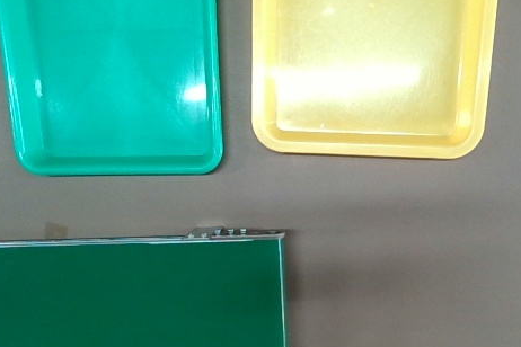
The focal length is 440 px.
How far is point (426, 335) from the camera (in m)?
0.574
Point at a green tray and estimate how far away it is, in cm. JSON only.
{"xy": [109, 47], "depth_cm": 51.6}
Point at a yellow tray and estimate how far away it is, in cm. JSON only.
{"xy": [374, 38], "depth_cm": 50.2}
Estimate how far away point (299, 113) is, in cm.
52.3
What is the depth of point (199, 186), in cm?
54.7
